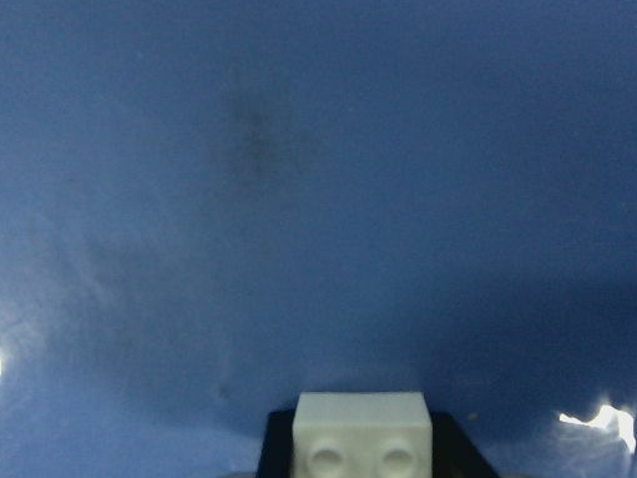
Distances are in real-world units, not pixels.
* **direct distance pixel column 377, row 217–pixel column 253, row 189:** 3.2 centimeters
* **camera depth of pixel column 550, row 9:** 13.4 centimeters
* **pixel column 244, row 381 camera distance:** 15.0 centimeters
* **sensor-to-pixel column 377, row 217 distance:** 14.3 centimeters
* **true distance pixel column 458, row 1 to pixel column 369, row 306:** 7.6 centimeters
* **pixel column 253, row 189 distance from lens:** 14.4 centimeters
